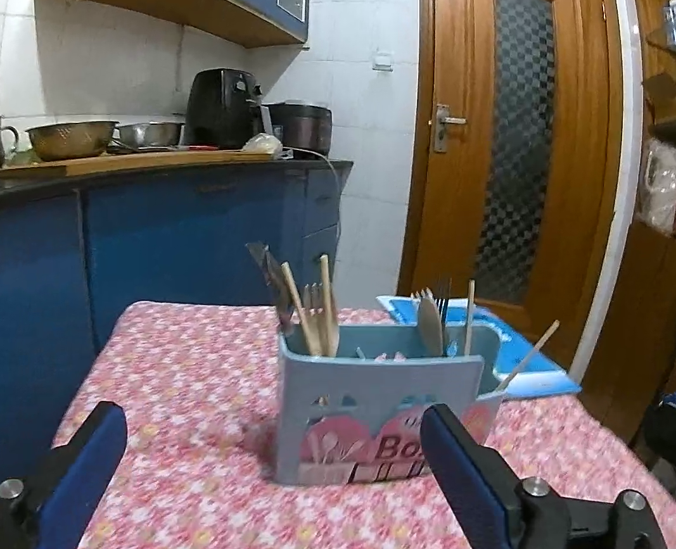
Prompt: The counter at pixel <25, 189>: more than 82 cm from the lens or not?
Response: Nope.

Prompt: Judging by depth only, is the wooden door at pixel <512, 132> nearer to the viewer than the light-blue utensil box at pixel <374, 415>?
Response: Nope.

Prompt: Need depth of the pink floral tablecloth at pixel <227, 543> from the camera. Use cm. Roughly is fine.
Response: Approximately 20 cm.

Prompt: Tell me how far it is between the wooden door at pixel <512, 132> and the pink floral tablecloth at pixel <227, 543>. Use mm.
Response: Approximately 1519 mm.

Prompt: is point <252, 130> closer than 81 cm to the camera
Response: Nope.

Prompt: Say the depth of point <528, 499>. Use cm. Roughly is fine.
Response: Approximately 7 cm.

